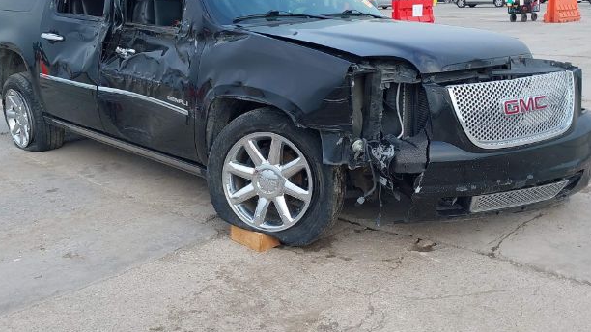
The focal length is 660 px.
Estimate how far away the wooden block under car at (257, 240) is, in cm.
399.2
